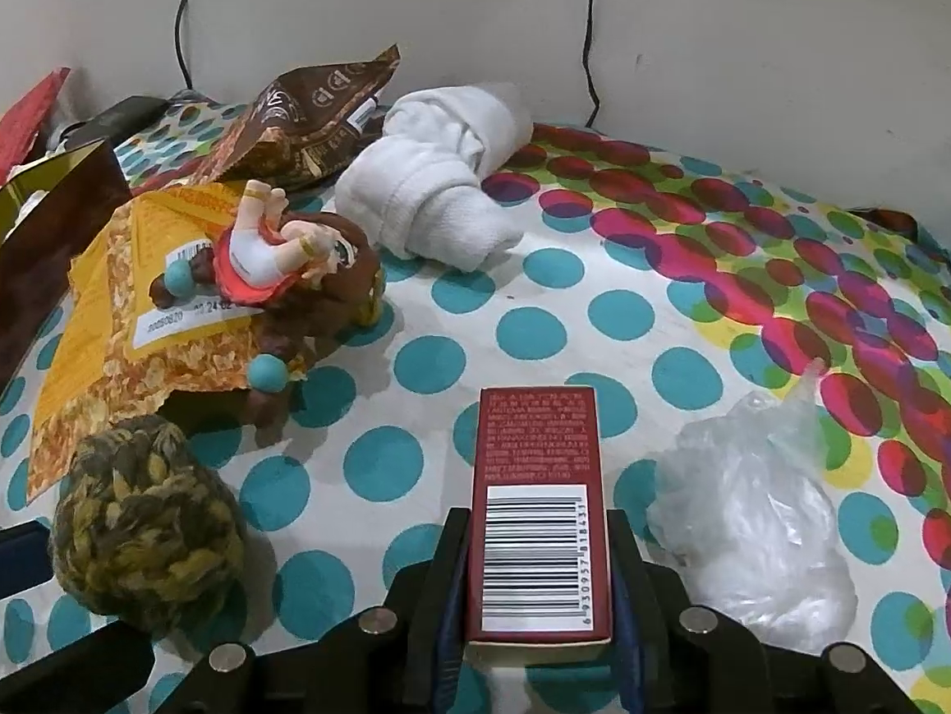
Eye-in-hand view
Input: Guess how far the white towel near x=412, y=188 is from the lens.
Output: around 16 centimetres
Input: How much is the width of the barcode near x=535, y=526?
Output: around 2 centimetres
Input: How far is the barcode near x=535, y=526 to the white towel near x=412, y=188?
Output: around 13 centimetres
